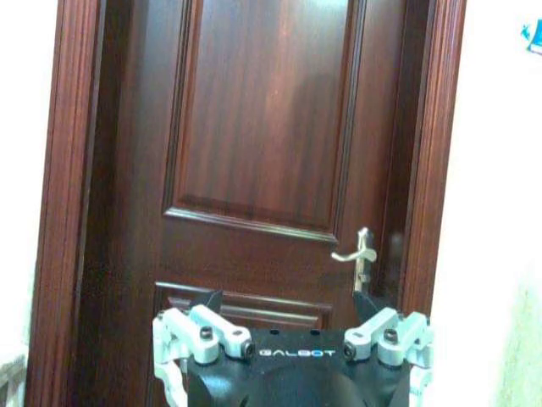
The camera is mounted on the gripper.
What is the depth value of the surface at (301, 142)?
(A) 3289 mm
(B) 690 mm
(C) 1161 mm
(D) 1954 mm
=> (B) 690 mm
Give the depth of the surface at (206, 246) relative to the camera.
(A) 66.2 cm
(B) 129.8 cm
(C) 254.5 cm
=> (A) 66.2 cm
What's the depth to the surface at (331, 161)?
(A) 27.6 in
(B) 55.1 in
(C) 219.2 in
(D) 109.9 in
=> (A) 27.6 in
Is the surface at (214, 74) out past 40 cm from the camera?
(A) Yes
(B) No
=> (A) Yes
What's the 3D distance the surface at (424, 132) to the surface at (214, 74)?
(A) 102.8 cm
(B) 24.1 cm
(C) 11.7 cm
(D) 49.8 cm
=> (D) 49.8 cm
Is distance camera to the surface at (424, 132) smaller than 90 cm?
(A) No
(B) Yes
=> (B) Yes
